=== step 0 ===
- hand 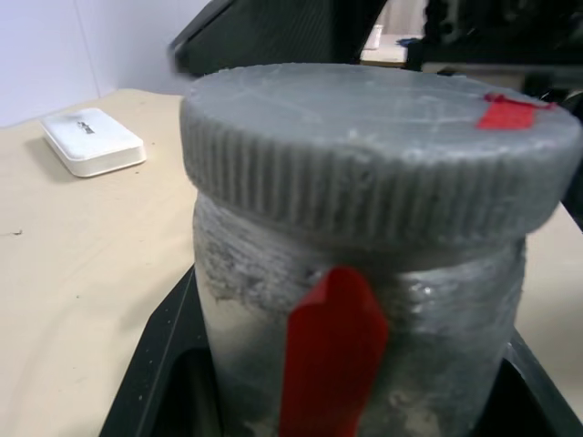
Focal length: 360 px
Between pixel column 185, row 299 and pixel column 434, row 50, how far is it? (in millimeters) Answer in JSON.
{"result_mm": 106}

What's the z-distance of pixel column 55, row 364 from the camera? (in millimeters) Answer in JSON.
{"result_mm": 195}

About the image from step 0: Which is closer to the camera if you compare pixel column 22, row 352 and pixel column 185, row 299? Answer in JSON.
{"result": "pixel column 185, row 299"}

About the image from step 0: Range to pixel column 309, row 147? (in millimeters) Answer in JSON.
{"result_mm": 52}

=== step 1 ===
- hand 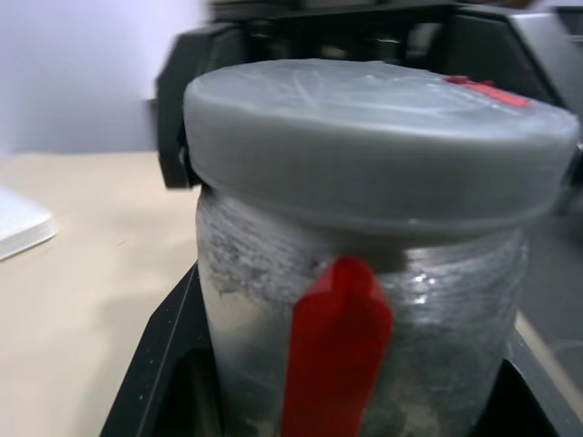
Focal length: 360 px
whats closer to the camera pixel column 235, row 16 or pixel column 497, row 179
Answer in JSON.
{"result": "pixel column 497, row 179"}

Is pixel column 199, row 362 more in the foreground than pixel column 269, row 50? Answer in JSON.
{"result": true}

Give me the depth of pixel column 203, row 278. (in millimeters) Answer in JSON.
{"result_mm": 62}

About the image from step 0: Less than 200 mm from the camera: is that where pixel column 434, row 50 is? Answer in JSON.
{"result": true}

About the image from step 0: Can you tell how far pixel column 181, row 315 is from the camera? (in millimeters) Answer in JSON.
{"result_mm": 66}

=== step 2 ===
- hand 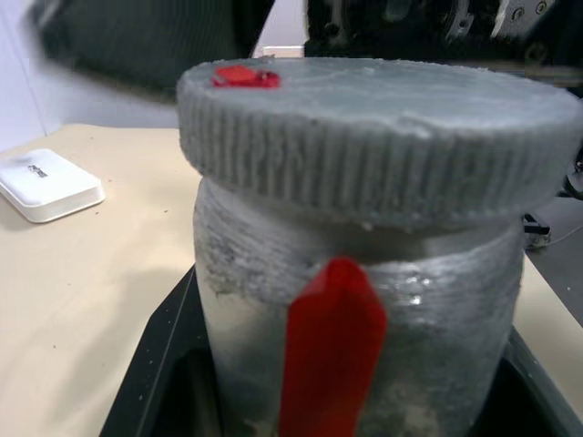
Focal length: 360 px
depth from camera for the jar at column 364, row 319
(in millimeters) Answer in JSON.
{"result_mm": 59}

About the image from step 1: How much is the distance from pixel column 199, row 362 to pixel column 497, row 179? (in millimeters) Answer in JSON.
{"result_mm": 57}

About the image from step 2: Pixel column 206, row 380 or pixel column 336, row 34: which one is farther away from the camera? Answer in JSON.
{"result": "pixel column 336, row 34"}

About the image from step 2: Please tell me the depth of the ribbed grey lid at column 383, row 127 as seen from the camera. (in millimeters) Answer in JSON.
{"result_mm": 52}

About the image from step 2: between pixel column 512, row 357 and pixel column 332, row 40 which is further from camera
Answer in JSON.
{"result": "pixel column 332, row 40"}

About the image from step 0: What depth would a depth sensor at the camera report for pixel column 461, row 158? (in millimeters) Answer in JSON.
{"result_mm": 49}

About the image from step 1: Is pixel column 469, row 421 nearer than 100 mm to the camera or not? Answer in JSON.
{"result": true}

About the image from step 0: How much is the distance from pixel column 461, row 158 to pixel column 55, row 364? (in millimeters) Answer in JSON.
{"result_mm": 229}

